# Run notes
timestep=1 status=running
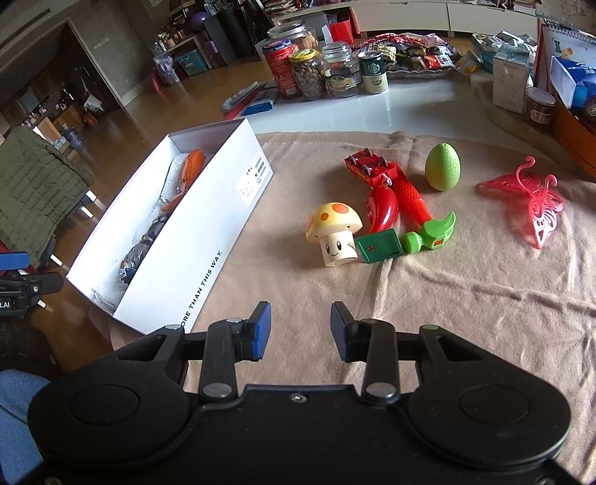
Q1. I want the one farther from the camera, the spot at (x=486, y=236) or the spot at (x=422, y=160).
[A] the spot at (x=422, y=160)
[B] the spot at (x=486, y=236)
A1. A

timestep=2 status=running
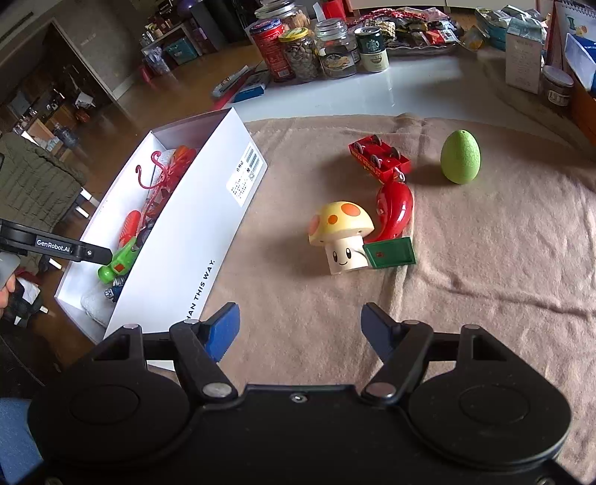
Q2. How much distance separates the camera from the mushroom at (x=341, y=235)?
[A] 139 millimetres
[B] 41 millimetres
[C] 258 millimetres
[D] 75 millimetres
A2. C

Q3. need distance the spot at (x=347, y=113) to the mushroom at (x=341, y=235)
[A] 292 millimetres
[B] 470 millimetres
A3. A

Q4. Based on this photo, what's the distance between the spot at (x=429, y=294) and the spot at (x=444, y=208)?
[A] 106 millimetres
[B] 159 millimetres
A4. A

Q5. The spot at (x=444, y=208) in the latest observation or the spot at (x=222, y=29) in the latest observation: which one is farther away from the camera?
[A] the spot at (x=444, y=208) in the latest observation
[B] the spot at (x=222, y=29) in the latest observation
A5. B

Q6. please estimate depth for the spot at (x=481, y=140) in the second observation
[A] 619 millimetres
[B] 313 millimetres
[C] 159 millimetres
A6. B

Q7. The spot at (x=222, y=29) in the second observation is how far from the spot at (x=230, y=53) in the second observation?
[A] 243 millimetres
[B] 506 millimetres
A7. B

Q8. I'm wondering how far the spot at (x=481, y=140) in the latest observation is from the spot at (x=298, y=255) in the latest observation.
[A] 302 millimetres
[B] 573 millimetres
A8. A

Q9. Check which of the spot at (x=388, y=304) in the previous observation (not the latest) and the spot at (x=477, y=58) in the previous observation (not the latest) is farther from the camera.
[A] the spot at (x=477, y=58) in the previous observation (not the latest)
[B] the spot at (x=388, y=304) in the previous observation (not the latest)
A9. A

